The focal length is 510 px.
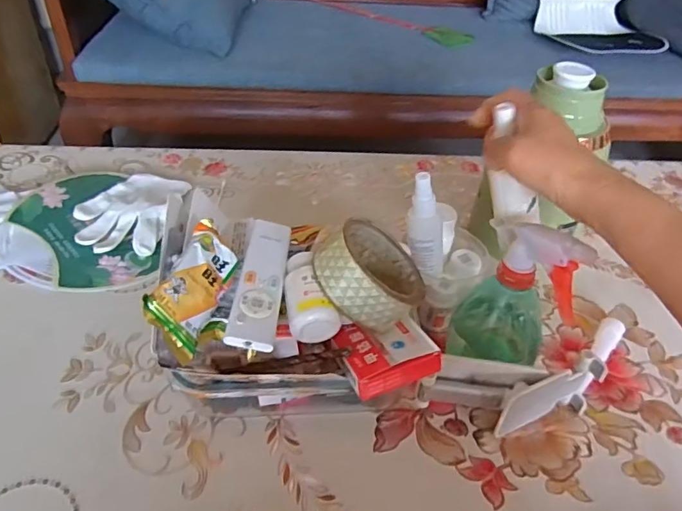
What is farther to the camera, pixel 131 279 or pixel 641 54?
pixel 641 54

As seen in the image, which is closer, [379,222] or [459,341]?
[459,341]

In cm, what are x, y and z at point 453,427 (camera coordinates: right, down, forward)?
(10.1, 15.3, 46.5)

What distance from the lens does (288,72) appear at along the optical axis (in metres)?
1.359

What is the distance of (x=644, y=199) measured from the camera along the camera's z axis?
1.011ft

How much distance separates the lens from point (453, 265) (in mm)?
528

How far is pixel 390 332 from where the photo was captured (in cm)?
42.8

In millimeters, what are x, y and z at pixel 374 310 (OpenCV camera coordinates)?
(26, 41, 394)

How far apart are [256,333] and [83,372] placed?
0.719ft

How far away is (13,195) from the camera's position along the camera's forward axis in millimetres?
666

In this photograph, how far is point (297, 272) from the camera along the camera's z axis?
1.357 ft

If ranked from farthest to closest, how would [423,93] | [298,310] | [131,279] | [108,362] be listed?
[423,93], [131,279], [108,362], [298,310]

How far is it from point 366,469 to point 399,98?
1.140 meters

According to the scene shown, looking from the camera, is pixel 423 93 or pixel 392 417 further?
pixel 423 93

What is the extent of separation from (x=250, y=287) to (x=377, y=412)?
17.1cm

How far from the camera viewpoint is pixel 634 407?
486 mm

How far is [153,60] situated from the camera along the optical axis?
1314 mm

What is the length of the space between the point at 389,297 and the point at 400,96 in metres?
1.106

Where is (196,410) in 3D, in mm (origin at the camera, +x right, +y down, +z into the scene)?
(-127, 136, 461)

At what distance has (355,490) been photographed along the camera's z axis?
1.377 feet

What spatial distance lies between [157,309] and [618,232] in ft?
1.013

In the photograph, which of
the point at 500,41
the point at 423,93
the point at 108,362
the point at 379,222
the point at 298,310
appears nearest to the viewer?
the point at 298,310
